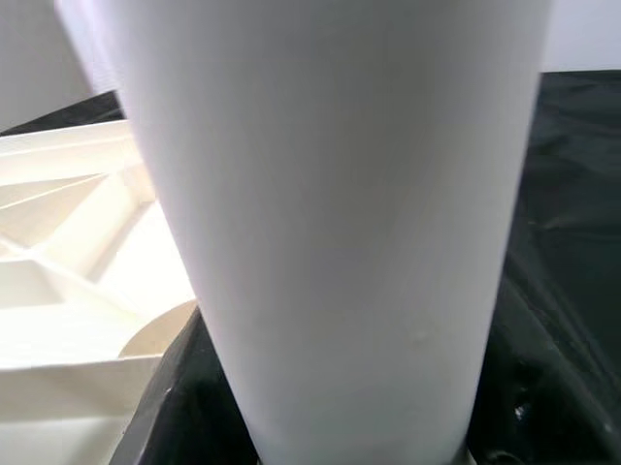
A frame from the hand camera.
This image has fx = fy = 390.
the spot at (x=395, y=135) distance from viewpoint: 43 millimeters
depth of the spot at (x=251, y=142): 44 millimeters
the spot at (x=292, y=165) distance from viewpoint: 44 millimeters
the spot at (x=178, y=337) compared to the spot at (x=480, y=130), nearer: the spot at (x=480, y=130)
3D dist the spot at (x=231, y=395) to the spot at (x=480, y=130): 52 millimeters
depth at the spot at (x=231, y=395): 61 millimeters
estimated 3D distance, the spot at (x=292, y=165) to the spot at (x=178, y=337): 40 millimeters
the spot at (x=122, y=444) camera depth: 55 millimeters
